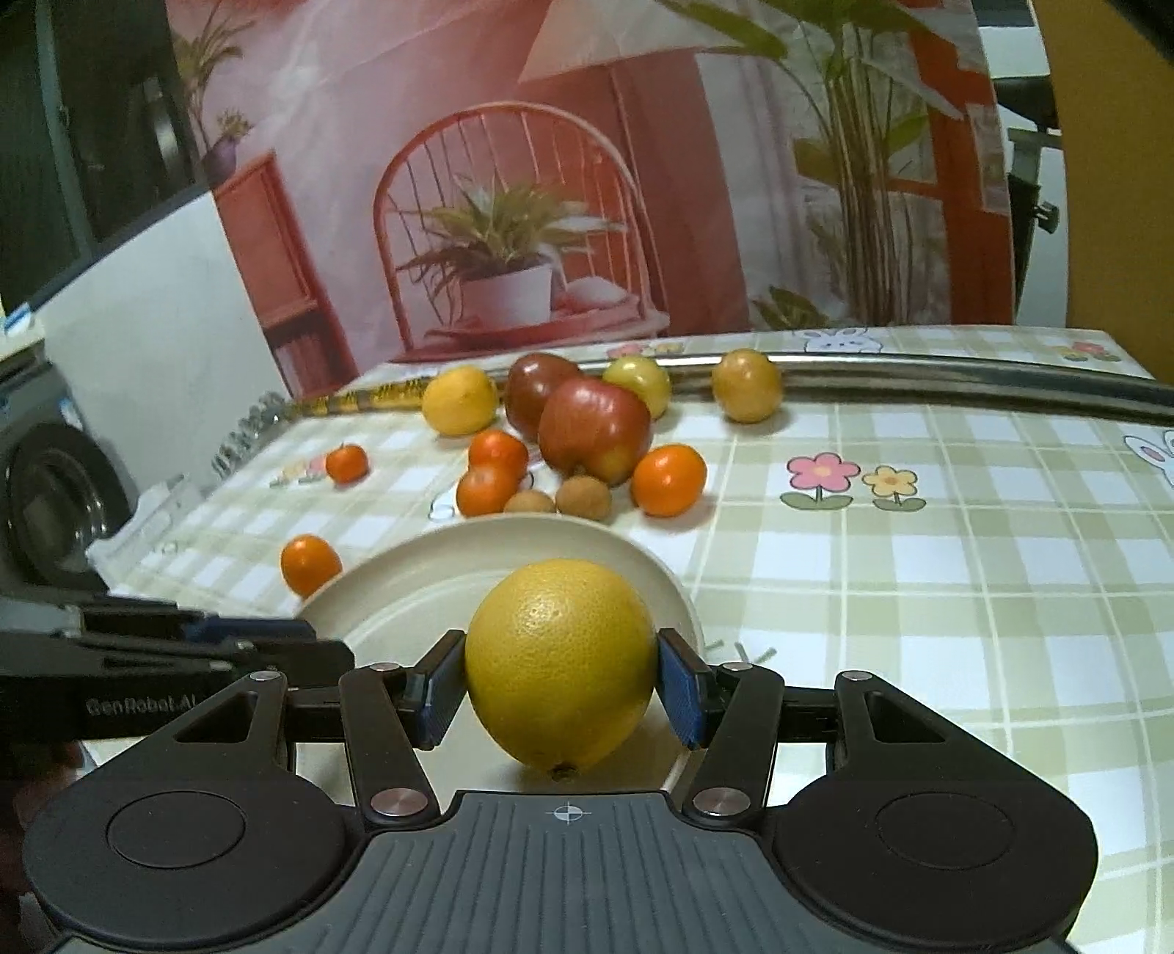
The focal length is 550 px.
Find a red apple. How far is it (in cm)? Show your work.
Location: (593, 428)
Edges: (582, 472), (610, 383)
Span in pixels = √((610 - 582)² + (472 - 383)²) = 93 px
Real span ≈ 5.2 cm
Distance = focal length × real span / span in pixels = 550 × 5.2 / 93 = 30.8 cm
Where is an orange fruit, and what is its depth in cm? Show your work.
Location: (670, 475)
Edges: (640, 509), (697, 452)
Span in pixels = √((697 - 640)² + (509 - 452)²) = 81 px
Real span ≈ 4.1 cm
Distance = focal length × real span / span in pixels = 550 × 4.1 / 81 = 27.8 cm
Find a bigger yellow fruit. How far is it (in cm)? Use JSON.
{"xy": [560, 647], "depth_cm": 11.8}
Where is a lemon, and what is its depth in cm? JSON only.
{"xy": [458, 405], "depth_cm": 40.5}
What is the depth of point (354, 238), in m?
0.747
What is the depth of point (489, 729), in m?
0.126
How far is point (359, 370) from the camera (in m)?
0.904
